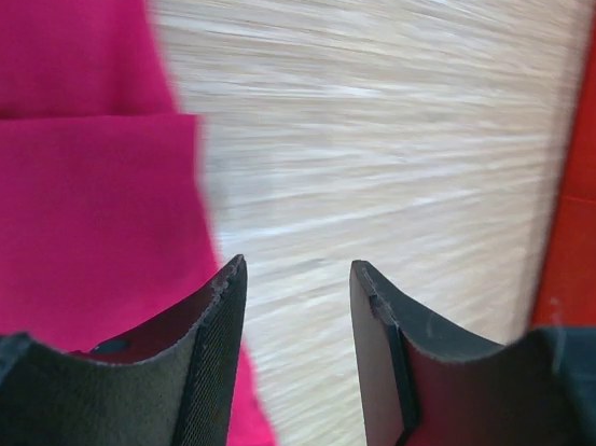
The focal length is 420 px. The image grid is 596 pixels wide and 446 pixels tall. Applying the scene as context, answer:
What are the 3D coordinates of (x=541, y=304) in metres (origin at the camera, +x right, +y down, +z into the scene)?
(0.236, 0.079, 0.403)

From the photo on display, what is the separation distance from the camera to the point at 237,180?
178mm

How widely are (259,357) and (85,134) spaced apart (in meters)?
0.130

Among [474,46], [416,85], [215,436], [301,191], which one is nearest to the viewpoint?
[215,436]

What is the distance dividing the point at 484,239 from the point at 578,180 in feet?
0.421

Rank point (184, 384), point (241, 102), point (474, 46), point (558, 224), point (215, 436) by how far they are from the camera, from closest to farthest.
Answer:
point (184, 384) < point (215, 436) < point (241, 102) < point (474, 46) < point (558, 224)

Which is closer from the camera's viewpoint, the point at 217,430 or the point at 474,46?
the point at 217,430

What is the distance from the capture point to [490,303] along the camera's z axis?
0.351 meters

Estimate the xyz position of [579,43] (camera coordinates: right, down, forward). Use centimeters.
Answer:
(23.3, -14.9, 33.7)

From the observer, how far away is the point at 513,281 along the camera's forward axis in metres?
0.367

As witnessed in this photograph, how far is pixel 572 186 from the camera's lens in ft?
1.212

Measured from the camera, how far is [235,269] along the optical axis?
130 mm

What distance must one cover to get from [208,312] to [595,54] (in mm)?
407

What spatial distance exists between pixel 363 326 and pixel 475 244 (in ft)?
0.752

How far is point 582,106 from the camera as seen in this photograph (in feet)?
1.177

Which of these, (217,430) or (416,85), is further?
(416,85)

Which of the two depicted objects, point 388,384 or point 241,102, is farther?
point 241,102

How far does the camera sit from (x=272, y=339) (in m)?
0.212

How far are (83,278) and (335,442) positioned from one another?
19.4 cm

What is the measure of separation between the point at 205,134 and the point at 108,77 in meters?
0.041

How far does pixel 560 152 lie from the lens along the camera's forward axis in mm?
365

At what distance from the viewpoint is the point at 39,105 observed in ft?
0.407

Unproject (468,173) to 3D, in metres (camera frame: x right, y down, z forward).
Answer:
(0.116, -0.033, 0.283)
